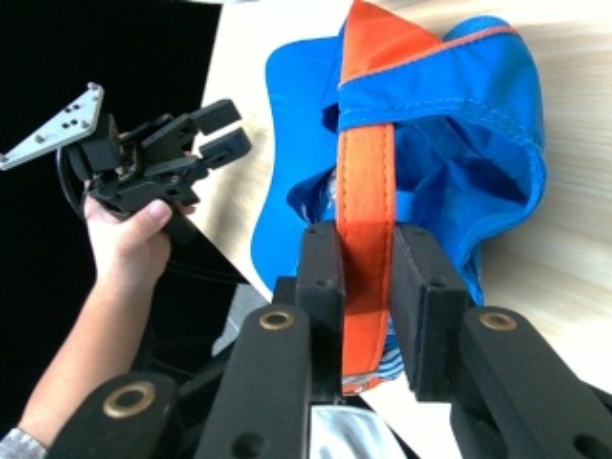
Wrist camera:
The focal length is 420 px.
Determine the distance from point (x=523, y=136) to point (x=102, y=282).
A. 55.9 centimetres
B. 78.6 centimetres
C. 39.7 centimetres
C.
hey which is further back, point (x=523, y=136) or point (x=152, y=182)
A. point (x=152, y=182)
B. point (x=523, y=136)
A.
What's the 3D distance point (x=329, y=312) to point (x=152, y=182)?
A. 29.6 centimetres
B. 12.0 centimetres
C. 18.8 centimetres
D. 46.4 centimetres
A.
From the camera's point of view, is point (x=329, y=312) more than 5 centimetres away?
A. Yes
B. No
A.
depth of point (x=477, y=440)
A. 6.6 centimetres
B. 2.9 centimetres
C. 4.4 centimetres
A.
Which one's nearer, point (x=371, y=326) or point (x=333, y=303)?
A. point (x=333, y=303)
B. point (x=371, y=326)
A.
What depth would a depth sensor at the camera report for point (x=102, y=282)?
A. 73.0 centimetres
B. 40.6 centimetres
B.
